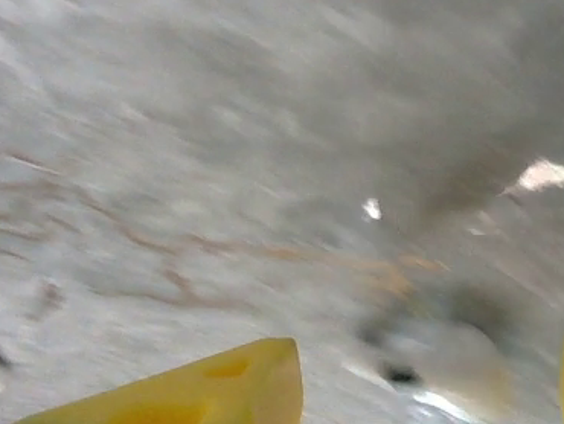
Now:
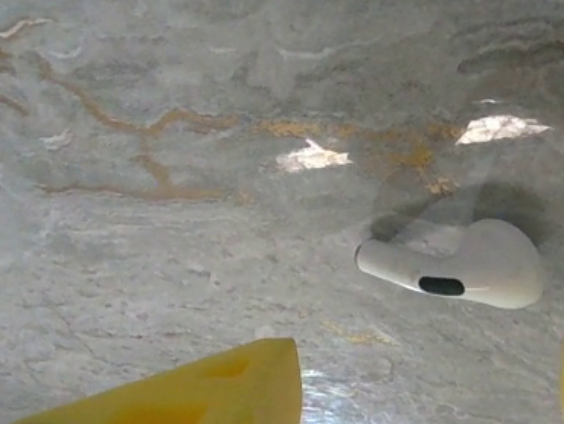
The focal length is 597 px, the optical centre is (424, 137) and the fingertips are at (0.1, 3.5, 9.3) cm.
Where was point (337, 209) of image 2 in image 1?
[330, 322]
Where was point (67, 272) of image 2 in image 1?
[119, 360]
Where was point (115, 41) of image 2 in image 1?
[137, 179]
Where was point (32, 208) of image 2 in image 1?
[88, 307]
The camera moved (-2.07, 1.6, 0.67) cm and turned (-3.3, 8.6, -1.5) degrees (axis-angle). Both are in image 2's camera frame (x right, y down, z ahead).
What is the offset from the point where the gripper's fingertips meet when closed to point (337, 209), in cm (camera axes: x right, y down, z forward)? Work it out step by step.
Match in image 1: (330, 322)
Lens distortion: small
Without the rotation = (330, 322) rotated by (3.3, -8.6, 1.5) degrees = (233, 287)
Disparity in x = 233 - 337 = -104 px
Pixels from centre = 233 - 424 = -191 px
Depth = (focal length × move right - pixels from centre × move ahead) / disparity = (597 × (-2.07) - (-191) × 0.67) / (-104) = (-1235.79 - (-127.97)) / (-104) = -1107.82 / (-104) = 10.7 cm
Right of the camera = (x - centre x) × depth / focal length = (337 - 424) × 10.7 / 597 = -1.6 cm
Down from the camera = (y - centre y) × depth / focal length = (209 - 137) × 10.7 / 597 = 1.3 cm
From the fingertips = (right, down, depth) - fingertips = (-1.6, 1.3, 10.7) - (0.1, 3.5, 9.3) = (-1.7, -2.2, 1.4) cm
Between the fingers? no
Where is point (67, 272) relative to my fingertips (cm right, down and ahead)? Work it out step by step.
Match in image 1: (119, 360)
Lens distortion: small
Without the rotation = (119, 360) rotated by (3.3, -8.6, 1.5) degrees = (-2, 331)
Disparity in x = -2 - 67 = -69 px
Pixels from centre = -2 - 424 = -426 px
Depth = (focal length × move right - pixels from centre × move ahead) / disparity = (597 × (-2.07) - (-426) × 0.67) / (-69) = (-1235.79 - (-285.42)) / (-69) = -950.37 / (-69) = 13.8 cm
Right of the camera = (x - centre x) × depth / focal length = (67 - 424) × 13.8 / 597 = -8.3 cm
Down from the camera = (y - centre y) × depth / focal length = (272 - 137) × 13.8 / 597 = 3.1 cm
From the fingertips = (right, down, depth) - fingertips = (-8.3, 3.1, 13.8) - (0.1, 3.5, 9.3) = (-8.4, -0.4, 4.5) cm
Between the fingers? no
